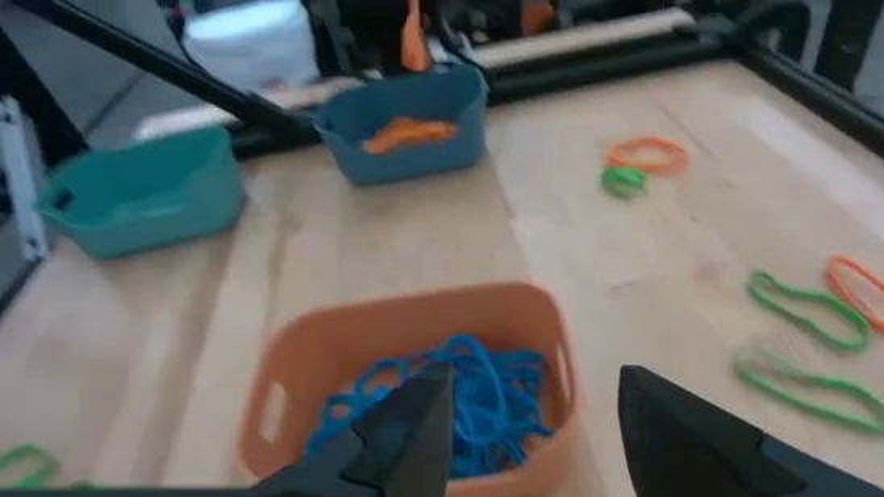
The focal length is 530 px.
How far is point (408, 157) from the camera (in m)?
0.47
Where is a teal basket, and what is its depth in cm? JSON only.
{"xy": [137, 199], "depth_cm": 51.1}
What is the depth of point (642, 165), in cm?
45.2
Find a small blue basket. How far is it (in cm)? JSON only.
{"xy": [442, 96], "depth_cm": 53.0}
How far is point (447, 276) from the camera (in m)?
0.38
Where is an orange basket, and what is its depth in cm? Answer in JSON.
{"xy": [323, 349], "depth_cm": 29.5}
